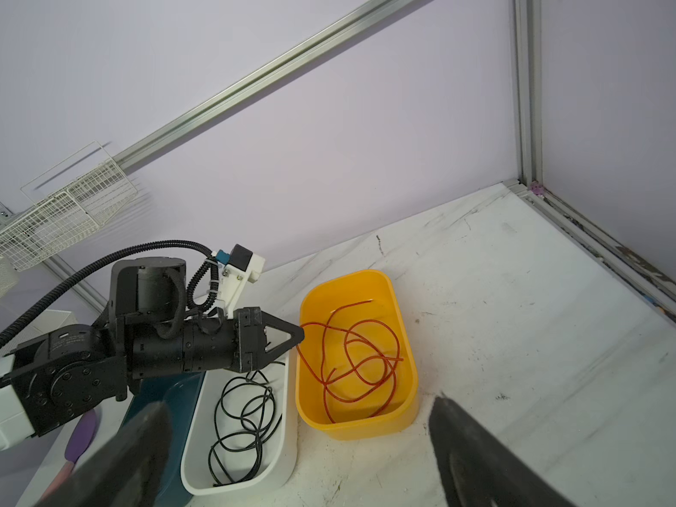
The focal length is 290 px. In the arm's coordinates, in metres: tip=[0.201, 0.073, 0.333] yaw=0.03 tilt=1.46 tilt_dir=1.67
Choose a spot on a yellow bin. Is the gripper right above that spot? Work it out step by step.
Yellow bin: pixel (366, 285)
Spot straight below the gripper: below the image
Offset right in the image ≈ -0.004 m
Offset up in the image ≈ 0.349 m
Image right, in the arm's axes = (cos(yaw), sin(yaw)) = (cos(0.03), sin(0.03)) = (1.000, 0.030)
Image up, in the arm's axes = (-sin(yaw), cos(yaw)) = (-0.030, 1.000)
Move = offset right × image right + offset up × image up = -0.004 × (1.000, 0.030) + 0.349 × (-0.030, 1.000) = (-0.014, 0.349) m
New position = tip + move = (0.201, 0.073) + (-0.014, 0.349) = (0.187, 0.422) m
Distance to move = √((-0.014)² + 0.349²) = 0.349 m
Lined up (within 0.02 m)? 0.349 ≥ 0.02, so no
